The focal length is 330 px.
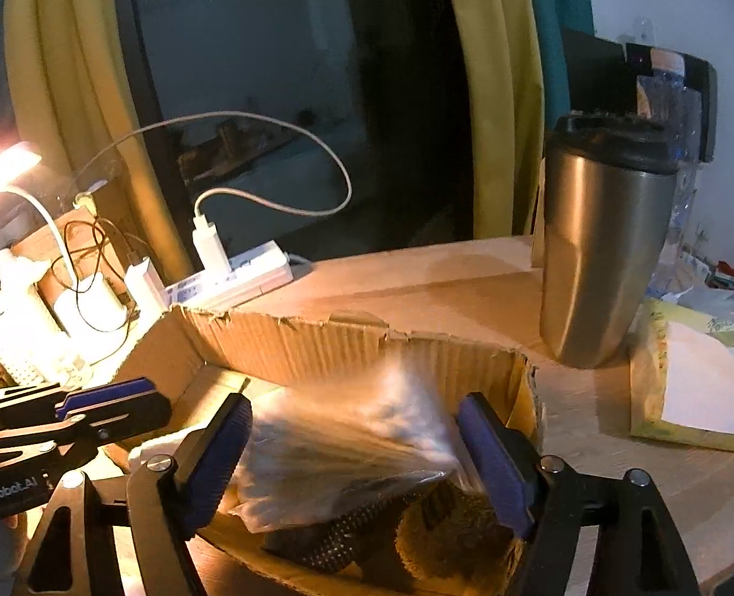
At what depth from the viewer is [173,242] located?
471mm

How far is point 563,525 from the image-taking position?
4.7 cm

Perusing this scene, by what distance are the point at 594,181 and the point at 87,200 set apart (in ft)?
1.69

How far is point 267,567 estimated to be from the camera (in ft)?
0.30

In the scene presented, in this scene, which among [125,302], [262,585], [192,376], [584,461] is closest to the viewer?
[262,585]

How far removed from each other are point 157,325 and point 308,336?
133mm

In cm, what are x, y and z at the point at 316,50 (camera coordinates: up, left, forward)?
(56.6, 10.9, 59.9)

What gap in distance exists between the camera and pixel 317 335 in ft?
0.65

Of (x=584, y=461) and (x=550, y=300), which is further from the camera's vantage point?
(x=550, y=300)

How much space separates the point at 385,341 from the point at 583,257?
0.417ft

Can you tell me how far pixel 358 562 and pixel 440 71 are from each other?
0.91 meters

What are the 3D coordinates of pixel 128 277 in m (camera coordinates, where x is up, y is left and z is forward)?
(0.023, 0.247, 0.281)

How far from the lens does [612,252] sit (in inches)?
5.86

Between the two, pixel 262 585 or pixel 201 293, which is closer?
pixel 262 585

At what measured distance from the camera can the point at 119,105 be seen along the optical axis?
0.31 m

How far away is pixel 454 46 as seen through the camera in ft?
2.04

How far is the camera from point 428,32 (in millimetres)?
618

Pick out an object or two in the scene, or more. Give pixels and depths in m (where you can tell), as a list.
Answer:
- yellow tissue pack (700,386)
- steel tumbler (603,256): 0.155 m
- open cardboard box (338,342): 0.193 m
